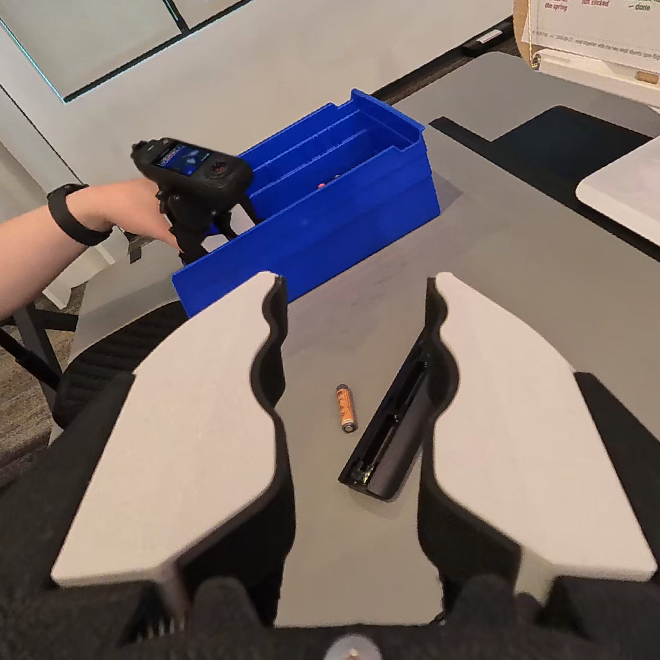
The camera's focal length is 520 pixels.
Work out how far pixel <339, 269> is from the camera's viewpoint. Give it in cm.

55.4 centimeters

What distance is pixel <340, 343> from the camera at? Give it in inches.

19.0 inches

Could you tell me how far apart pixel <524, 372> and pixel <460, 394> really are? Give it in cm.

1.4 centimeters

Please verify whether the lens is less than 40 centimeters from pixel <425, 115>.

no

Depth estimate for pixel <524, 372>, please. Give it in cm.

9.2 centimeters

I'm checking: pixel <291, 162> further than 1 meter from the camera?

no

